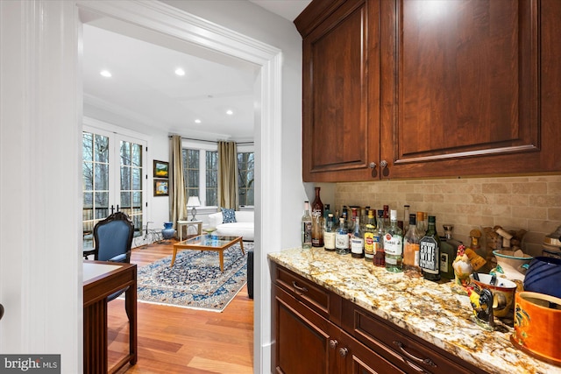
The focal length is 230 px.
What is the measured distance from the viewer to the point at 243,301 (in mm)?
2656

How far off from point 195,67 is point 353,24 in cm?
221

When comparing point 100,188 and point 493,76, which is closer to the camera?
point 493,76

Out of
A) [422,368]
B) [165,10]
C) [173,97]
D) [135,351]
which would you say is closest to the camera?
[422,368]

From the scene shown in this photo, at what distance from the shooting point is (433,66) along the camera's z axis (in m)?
0.94

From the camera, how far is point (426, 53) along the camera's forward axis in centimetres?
96

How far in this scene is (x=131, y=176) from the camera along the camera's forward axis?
4.83 m

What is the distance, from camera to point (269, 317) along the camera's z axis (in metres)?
1.52

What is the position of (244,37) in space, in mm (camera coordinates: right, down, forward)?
(-220, -927, 1406)

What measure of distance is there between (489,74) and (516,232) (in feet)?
2.12

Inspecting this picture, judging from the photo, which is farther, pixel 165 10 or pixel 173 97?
pixel 173 97

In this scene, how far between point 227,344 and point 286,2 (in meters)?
2.60

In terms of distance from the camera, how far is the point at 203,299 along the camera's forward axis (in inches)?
104

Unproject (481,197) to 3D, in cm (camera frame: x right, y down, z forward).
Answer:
(95, 5, 108)

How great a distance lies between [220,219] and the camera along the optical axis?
5469mm

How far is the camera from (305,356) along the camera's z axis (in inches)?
46.8

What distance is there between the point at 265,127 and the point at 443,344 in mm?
1327

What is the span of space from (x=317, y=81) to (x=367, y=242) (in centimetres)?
108

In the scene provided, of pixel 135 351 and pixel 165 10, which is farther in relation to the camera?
pixel 135 351

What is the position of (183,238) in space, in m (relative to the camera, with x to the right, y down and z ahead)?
(-2.40, 1.28, 5.64)

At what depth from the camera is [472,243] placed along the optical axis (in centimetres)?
107

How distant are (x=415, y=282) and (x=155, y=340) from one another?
7.07ft

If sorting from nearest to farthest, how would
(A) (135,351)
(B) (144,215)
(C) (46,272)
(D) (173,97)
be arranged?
(C) (46,272), (A) (135,351), (D) (173,97), (B) (144,215)
